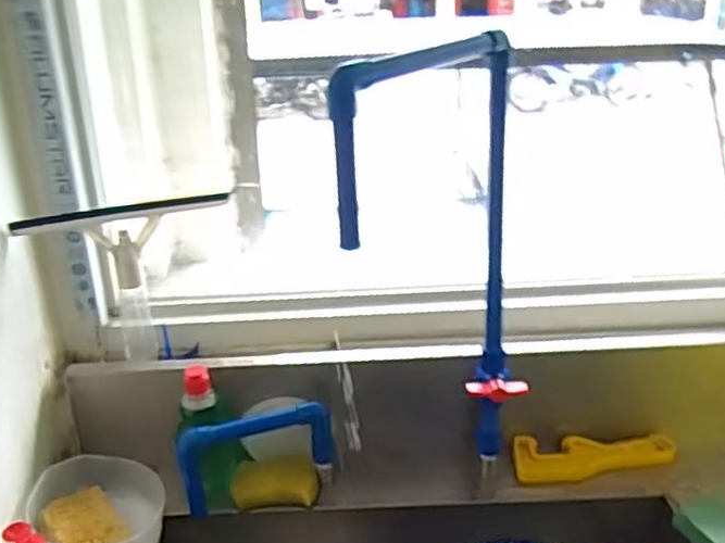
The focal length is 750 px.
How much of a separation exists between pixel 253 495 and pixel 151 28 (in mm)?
692

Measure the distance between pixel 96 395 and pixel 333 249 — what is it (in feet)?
1.542

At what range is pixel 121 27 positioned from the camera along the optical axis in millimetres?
1027

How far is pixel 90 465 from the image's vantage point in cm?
83.4

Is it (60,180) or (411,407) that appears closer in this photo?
(60,180)

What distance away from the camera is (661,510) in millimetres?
869

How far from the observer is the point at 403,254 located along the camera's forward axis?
46.50 inches

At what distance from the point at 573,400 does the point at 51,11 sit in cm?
76.0

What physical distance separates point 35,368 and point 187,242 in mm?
438

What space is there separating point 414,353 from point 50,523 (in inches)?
17.70

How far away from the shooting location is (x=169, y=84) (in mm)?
1149

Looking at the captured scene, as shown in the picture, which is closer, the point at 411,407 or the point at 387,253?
the point at 411,407

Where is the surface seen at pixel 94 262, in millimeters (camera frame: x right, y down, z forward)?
(-330, -11, 902)

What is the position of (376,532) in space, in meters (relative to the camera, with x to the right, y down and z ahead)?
(0.027, 0.513, 1.471)

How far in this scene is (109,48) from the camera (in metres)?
1.025

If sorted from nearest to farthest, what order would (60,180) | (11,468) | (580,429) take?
(11,468) → (60,180) → (580,429)

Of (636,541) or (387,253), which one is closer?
(636,541)

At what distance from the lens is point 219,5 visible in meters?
1.192

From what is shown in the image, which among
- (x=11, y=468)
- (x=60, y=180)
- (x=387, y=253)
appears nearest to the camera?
(x=11, y=468)

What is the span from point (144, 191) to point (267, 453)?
1.560ft

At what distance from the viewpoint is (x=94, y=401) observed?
87.9 cm

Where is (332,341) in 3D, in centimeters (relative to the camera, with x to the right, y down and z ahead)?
(-4.1, 9.4, 99.7)

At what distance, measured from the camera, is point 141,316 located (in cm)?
90.9
